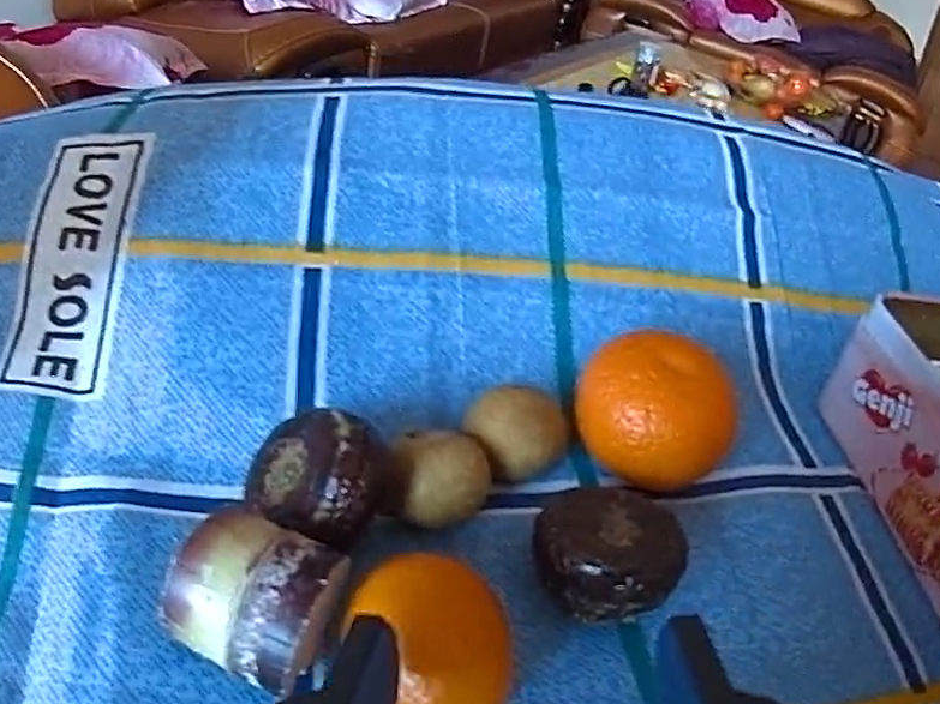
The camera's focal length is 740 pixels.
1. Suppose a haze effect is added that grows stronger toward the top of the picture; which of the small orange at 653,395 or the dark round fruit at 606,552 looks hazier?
the small orange
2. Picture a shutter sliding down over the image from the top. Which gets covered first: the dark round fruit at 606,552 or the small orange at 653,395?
the small orange
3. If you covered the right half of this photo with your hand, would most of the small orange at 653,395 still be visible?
no
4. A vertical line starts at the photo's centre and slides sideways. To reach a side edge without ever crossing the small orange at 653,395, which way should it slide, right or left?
left
